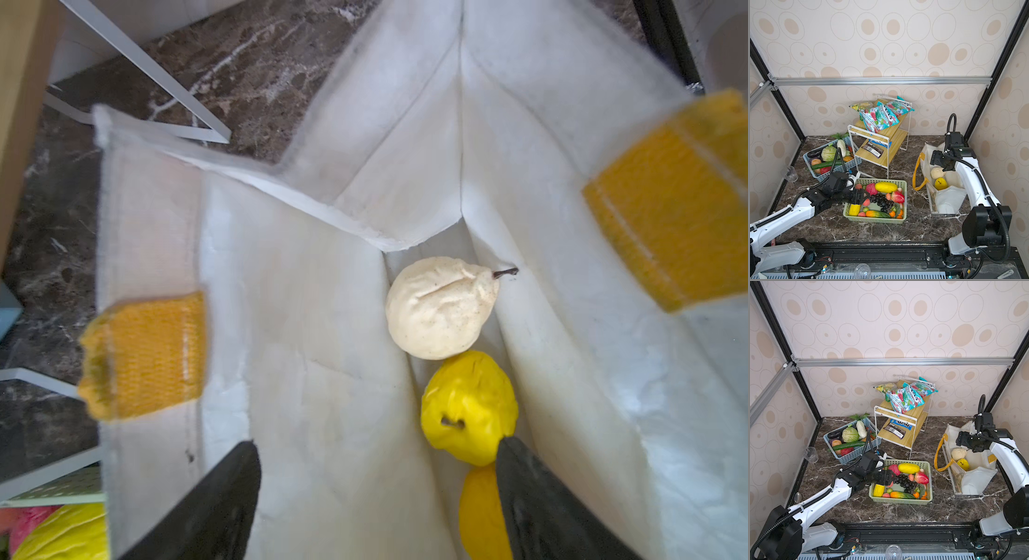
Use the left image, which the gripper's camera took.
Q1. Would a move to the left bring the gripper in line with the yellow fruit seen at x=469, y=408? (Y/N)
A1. N

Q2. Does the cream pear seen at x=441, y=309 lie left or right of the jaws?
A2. right

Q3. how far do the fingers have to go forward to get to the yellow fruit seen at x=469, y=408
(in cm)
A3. around 8.5cm

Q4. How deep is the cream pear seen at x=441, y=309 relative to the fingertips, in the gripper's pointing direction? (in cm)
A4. around 11.8cm

